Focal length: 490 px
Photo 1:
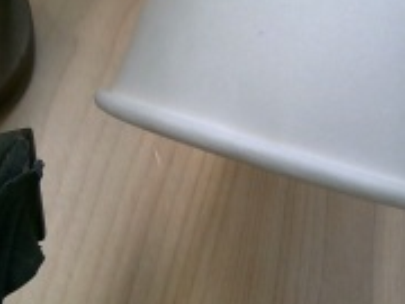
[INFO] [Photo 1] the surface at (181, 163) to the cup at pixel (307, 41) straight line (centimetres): 13.5
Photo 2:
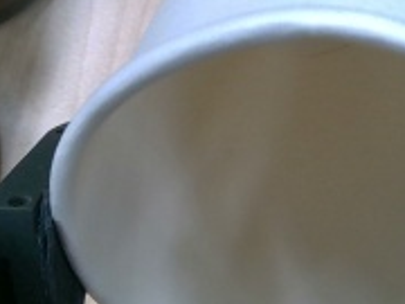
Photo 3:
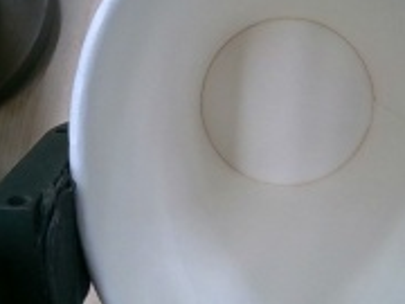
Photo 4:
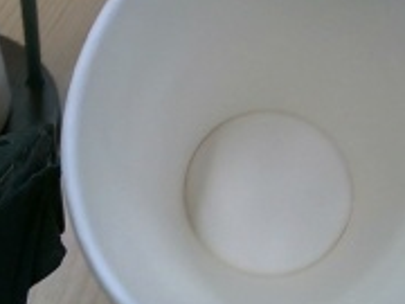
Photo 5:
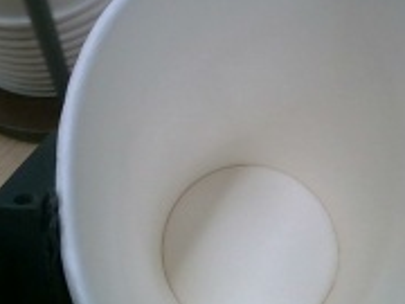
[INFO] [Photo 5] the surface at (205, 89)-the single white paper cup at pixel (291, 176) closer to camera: surface at (205, 89)
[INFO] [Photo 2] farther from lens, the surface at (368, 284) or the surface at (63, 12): surface at (63, 12)
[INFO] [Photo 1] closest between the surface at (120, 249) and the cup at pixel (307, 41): cup at pixel (307, 41)
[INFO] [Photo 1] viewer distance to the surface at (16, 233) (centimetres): 7.6
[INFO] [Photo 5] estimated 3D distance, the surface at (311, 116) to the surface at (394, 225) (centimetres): 3.1
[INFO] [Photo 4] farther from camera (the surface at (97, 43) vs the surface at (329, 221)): surface at (329, 221)
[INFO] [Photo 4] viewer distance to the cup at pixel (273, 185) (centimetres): 11.7
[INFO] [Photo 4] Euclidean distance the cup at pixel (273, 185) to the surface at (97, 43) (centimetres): 5.8
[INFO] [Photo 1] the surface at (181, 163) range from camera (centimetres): 19.0
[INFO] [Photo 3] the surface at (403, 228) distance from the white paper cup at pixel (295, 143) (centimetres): 3.5
